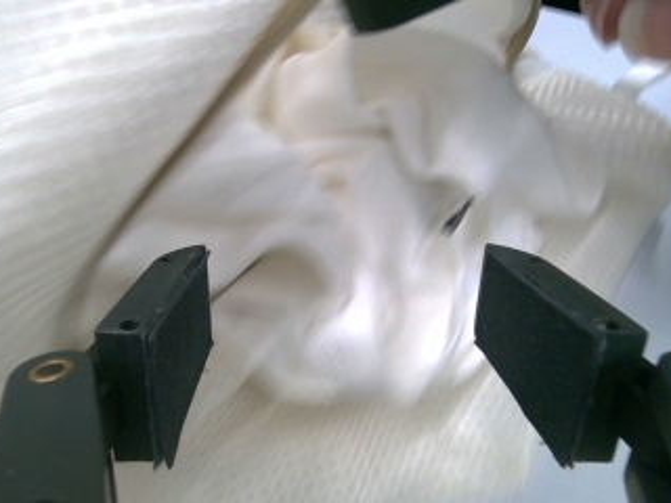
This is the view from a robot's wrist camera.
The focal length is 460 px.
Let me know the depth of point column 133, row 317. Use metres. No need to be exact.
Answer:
0.06 m
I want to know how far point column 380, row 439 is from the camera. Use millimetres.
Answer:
146 mm
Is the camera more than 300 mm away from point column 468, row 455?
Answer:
no
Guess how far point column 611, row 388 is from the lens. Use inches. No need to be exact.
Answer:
3 in
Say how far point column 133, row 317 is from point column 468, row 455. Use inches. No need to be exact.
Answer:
5 in
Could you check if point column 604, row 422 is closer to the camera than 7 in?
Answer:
yes
